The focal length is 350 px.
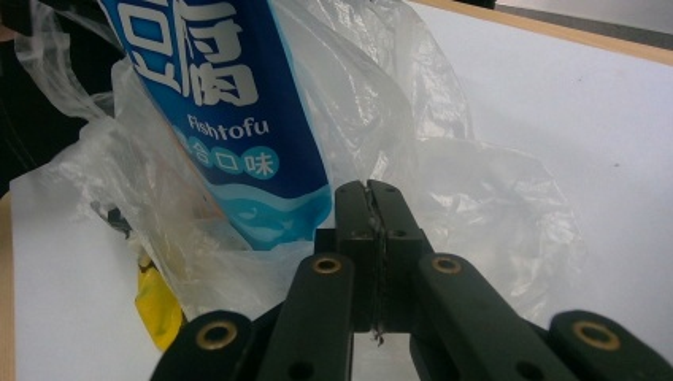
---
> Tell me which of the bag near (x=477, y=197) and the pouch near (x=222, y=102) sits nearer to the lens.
the pouch
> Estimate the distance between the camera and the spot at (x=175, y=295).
19.9 centimetres
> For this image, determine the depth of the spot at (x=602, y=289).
17.6 centimetres
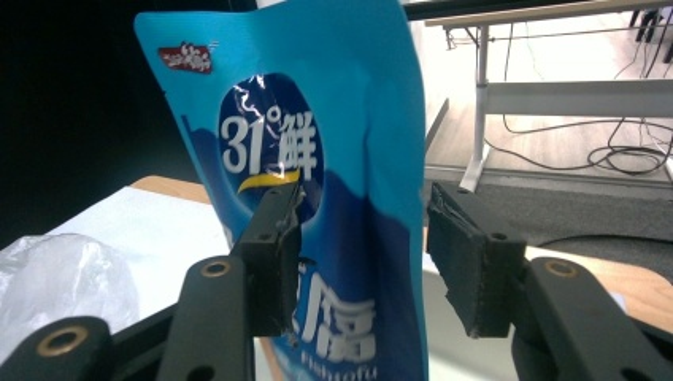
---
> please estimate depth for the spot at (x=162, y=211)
52.7 centimetres
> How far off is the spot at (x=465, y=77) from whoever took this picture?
244.8 centimetres
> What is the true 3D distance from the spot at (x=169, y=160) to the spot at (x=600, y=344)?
169.9 centimetres
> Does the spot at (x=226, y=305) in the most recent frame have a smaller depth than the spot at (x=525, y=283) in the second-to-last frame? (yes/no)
yes
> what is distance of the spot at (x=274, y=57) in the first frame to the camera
11.0 centimetres
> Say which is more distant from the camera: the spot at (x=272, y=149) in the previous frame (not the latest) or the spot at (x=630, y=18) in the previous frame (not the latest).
the spot at (x=630, y=18) in the previous frame (not the latest)
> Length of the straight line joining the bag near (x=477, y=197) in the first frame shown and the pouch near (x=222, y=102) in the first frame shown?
15.9 centimetres
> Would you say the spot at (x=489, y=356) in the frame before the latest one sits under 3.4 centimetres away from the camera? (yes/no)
no
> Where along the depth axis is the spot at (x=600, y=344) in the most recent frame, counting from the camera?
5.1 centimetres
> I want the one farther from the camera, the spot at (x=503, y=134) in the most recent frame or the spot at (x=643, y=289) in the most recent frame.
the spot at (x=503, y=134) in the most recent frame
